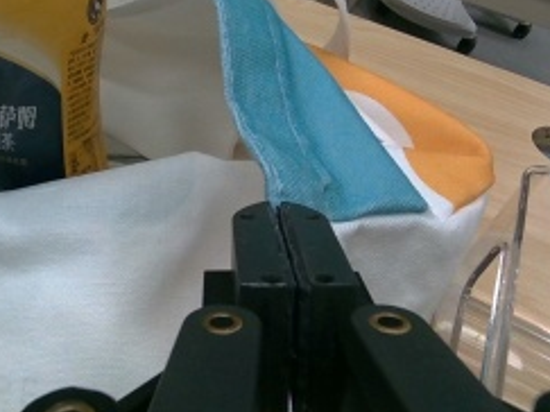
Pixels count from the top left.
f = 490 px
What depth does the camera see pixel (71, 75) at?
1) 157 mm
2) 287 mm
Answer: 1) 157 mm
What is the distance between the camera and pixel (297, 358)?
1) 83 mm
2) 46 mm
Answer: 1) 83 mm
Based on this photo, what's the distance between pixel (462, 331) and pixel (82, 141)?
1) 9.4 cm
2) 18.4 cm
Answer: 2) 18.4 cm
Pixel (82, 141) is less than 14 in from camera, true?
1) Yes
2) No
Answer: 1) Yes
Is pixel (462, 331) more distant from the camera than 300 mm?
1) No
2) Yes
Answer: 1) No
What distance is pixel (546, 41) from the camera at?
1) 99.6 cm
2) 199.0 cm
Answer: 2) 199.0 cm
